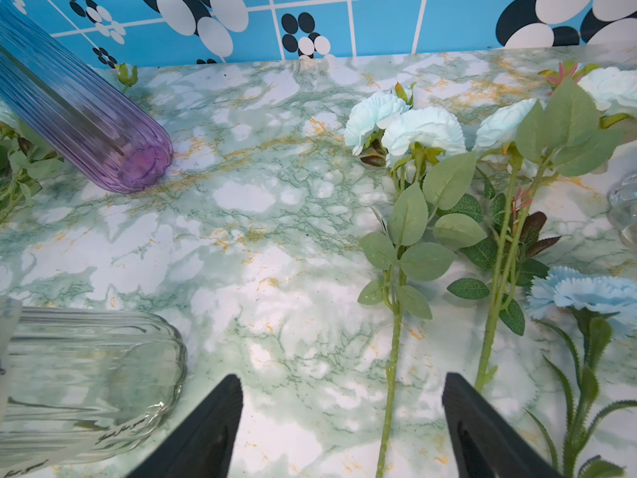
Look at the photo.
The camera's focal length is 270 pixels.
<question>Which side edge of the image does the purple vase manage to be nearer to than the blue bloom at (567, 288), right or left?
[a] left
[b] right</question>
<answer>a</answer>
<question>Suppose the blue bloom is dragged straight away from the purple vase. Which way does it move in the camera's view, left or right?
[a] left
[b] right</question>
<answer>b</answer>
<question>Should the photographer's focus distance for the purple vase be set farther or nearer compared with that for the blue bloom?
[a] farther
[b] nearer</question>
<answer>a</answer>
